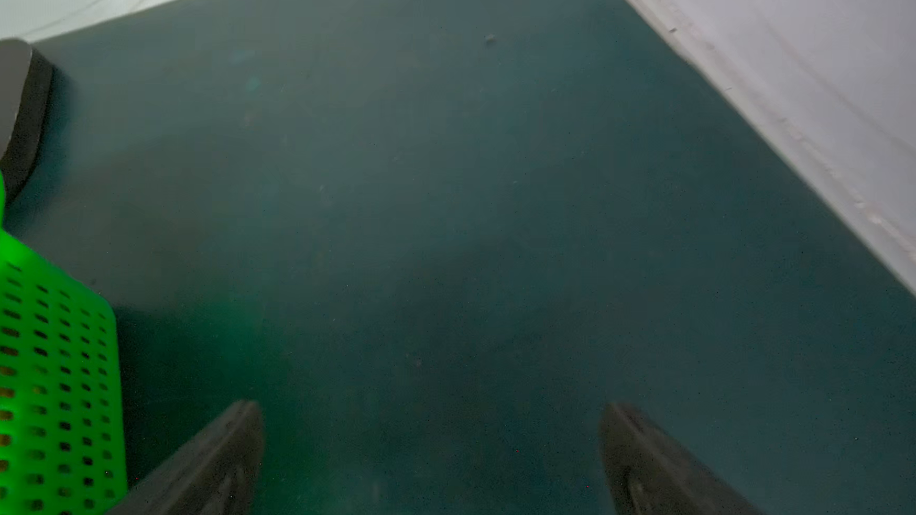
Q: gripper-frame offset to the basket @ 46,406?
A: Left by 14.9cm, down by 3.4cm, forward by 3.1cm
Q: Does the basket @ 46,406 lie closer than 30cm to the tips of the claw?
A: Yes
